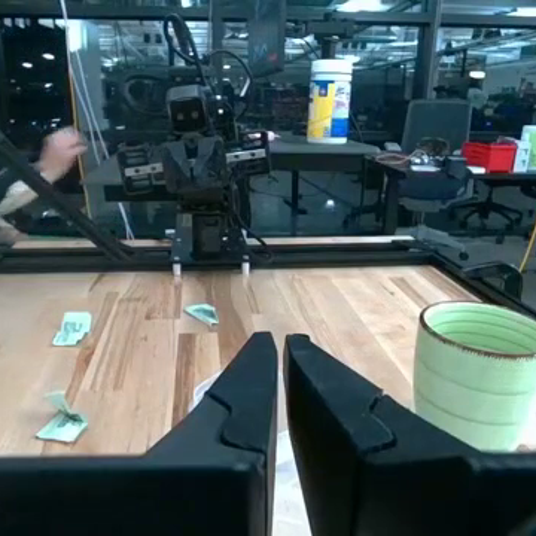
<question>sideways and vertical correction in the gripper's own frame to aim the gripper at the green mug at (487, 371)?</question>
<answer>right: 0.146 meters / down: 0.111 meters</answer>
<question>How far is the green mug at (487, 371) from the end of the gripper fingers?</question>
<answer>about 0.248 meters</answer>
